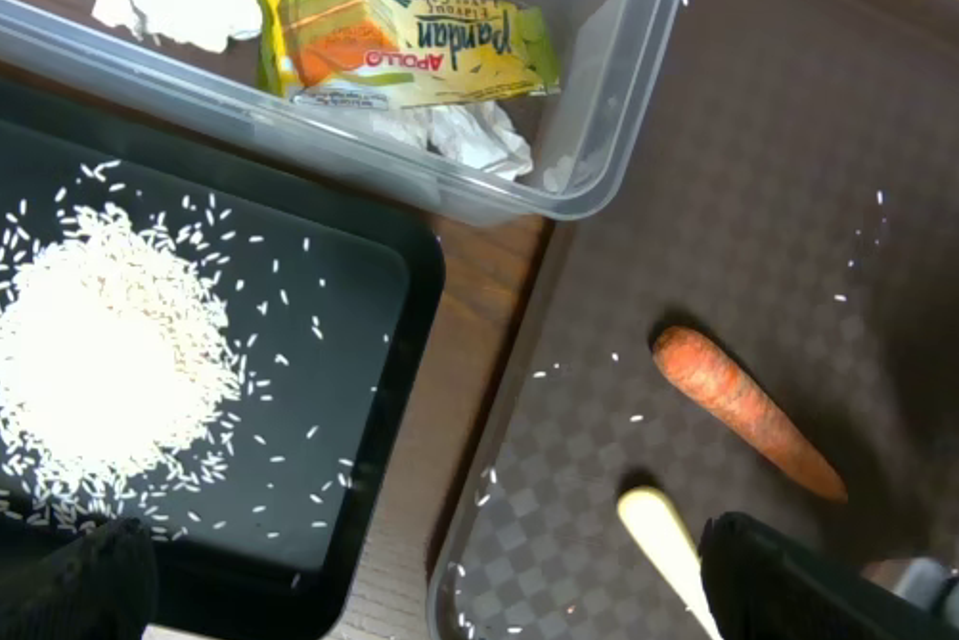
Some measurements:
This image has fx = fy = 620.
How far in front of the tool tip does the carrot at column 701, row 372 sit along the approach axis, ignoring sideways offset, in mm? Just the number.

191

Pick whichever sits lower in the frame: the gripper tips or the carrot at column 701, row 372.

the gripper tips

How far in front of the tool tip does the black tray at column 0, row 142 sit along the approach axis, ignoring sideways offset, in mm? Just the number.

207

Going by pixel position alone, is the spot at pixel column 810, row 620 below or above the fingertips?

below

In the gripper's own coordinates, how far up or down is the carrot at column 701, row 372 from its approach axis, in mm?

79 down

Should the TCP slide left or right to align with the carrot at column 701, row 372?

right

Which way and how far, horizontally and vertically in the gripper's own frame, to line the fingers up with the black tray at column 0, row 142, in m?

0.186 left, 0.027 up

